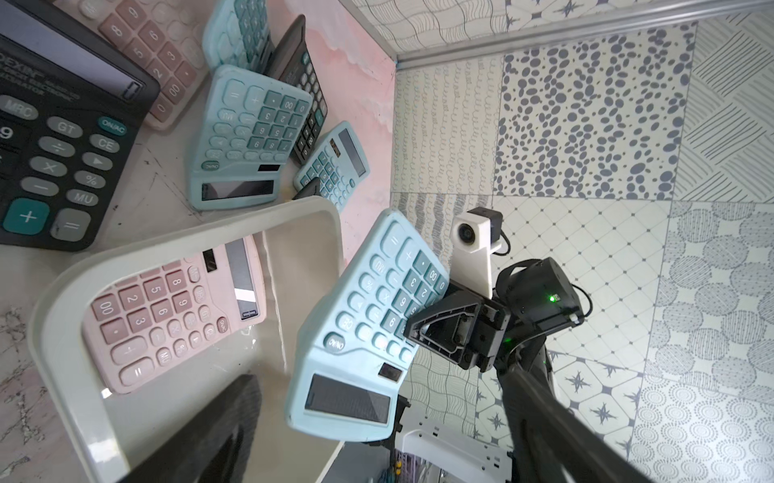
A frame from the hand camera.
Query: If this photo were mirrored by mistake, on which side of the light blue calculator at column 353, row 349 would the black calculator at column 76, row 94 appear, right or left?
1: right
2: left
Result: 1: right
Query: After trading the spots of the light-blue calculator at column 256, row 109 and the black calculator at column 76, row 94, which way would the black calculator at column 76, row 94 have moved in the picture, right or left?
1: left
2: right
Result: 2: right
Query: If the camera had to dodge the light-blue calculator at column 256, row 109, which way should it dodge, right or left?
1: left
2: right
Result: 2: right
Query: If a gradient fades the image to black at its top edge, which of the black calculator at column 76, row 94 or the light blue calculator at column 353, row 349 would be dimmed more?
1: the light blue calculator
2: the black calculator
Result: 2: the black calculator
